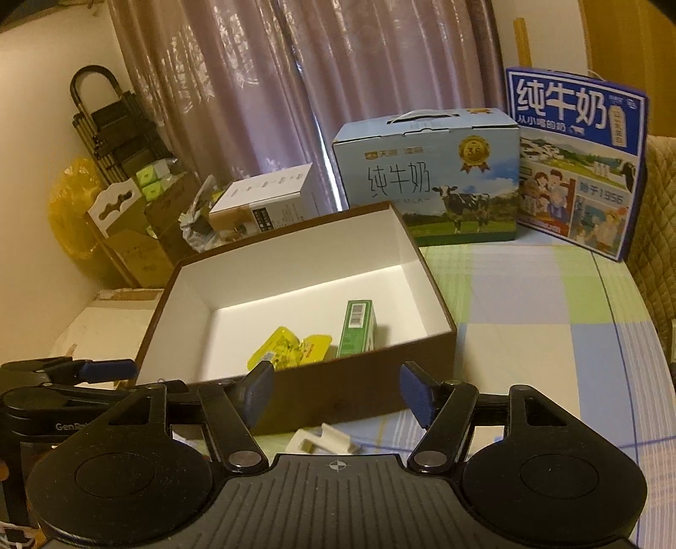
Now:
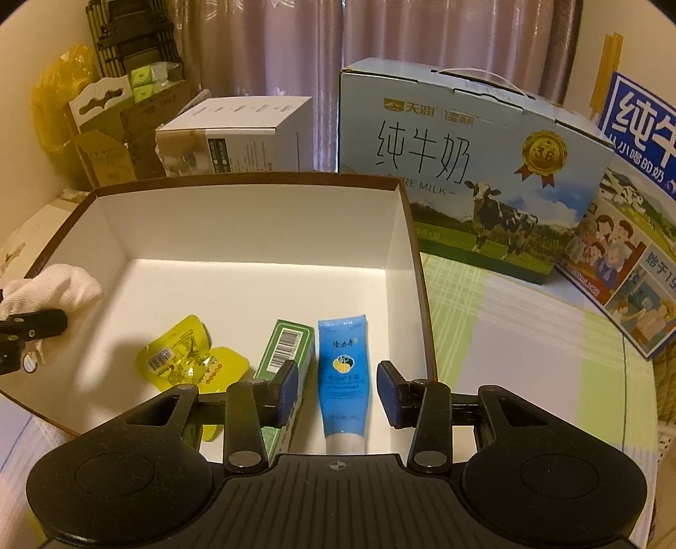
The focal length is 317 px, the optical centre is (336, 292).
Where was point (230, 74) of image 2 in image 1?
[222, 157]
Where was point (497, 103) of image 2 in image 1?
[433, 132]
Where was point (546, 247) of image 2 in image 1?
[503, 211]
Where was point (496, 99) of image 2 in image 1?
[431, 129]
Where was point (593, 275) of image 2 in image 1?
[550, 218]
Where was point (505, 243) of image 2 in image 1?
[474, 220]
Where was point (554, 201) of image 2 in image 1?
[494, 178]
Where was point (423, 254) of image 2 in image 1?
[422, 248]
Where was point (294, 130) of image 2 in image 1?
[309, 190]
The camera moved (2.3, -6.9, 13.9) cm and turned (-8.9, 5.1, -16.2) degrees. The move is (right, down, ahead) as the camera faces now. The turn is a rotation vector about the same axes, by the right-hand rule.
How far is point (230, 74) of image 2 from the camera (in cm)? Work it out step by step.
Match in image 1: (222, 157)
Lens distortion: too large to triangulate
Depth by eye ≈ 116.5 cm
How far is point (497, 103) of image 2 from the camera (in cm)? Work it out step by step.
Match in image 1: (433, 132)
Lens distortion: too large to triangulate
Depth by eye ≈ 20.5 cm
